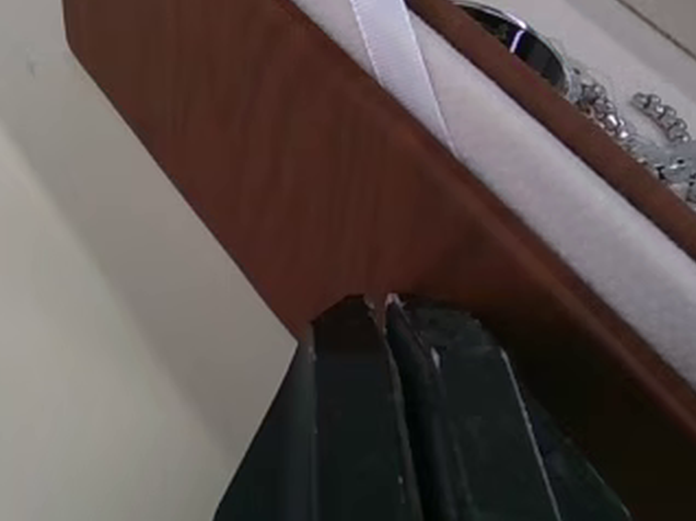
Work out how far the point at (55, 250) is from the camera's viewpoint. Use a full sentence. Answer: The distance between the lens and the point at (55, 250) is 5.3 in.
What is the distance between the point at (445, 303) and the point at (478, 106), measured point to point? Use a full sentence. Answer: The distance from the point at (445, 303) to the point at (478, 106) is 0.9 in.
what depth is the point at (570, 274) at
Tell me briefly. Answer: The point at (570, 274) sits 3.1 in from the camera.
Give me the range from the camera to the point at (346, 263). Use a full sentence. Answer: In this image, the depth of the point at (346, 263) is roughly 4.2 in.
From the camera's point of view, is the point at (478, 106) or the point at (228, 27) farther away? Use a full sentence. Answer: Between the point at (478, 106) and the point at (228, 27), the one that lies farther from the camera is the point at (228, 27).
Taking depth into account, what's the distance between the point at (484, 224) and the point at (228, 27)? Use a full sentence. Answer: Between the point at (484, 224) and the point at (228, 27), the distance is 1.8 in.
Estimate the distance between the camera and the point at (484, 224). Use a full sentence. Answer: The range from the camera to the point at (484, 224) is 3.2 in.
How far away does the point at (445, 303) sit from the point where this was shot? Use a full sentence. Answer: The estimated depth of the point at (445, 303) from the camera is 3.7 in.
